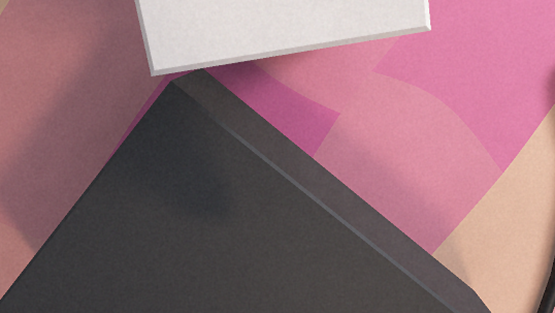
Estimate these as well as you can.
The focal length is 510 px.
The depth offset of the point at (444, 120) relative to the box seen at (229, 249) is 46 millimeters.
From the box seen at (229, 249) to the point at (112, 254) it is 28 millimeters.
From the lens, the point at (384, 165) is about 174 millimeters away.
The segment joining the point at (412, 144) and the point at (126, 196) has a length of 97 millimeters.
In this photo, of the point at (412, 144) and the point at (112, 254), the one closer to the camera is the point at (112, 254).
The direct distance between the point at (296, 304) and the point at (444, 120) works out to 83 millimeters.
From the lens, the point at (129, 262) is about 126 millimeters away.
